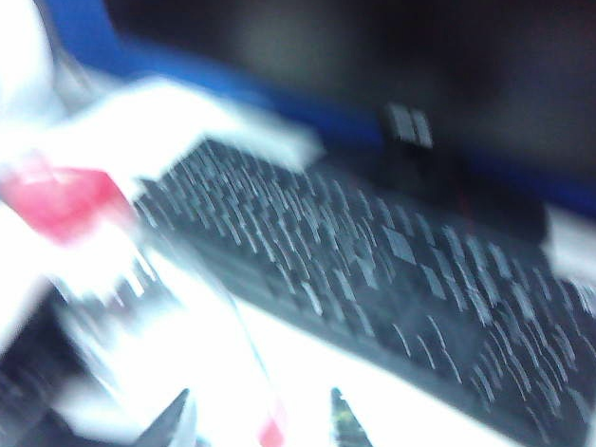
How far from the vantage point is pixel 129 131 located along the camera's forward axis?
548mm

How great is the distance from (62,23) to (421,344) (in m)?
0.736

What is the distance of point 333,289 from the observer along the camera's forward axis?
35.1 centimetres

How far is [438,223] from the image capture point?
0.386m

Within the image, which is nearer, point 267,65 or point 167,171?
point 267,65

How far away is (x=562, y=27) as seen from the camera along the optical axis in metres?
0.224

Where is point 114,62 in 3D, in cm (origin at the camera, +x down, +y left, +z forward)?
(-25.6, 29.1, 69.0)

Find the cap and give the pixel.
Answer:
(59,200)

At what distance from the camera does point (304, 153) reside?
1.646 ft

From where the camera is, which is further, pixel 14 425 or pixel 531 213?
pixel 531 213

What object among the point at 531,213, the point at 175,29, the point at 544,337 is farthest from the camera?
the point at 531,213

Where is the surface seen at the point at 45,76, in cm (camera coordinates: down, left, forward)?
(-21.4, 36.7, 63.3)

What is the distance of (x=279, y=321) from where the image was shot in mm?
349

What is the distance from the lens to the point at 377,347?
0.323 meters

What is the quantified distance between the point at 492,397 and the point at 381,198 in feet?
0.619

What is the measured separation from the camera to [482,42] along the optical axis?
25.0 centimetres

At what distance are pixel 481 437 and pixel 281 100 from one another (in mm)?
423

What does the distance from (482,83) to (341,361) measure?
0.721ft
